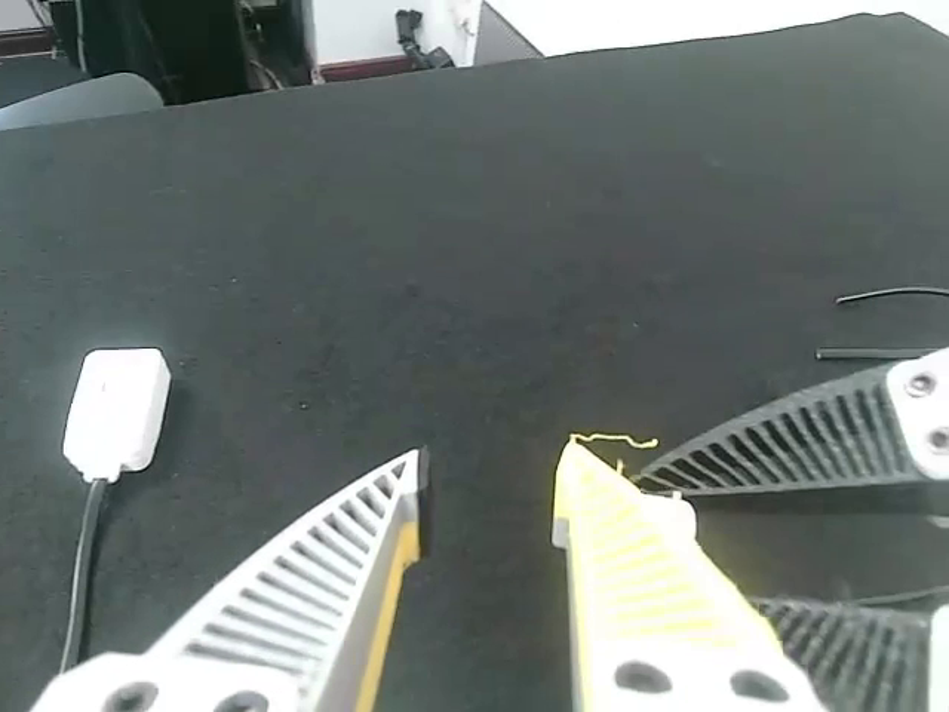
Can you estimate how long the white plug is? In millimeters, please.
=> Around 54mm, longest side.
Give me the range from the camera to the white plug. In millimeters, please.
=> About 267mm.
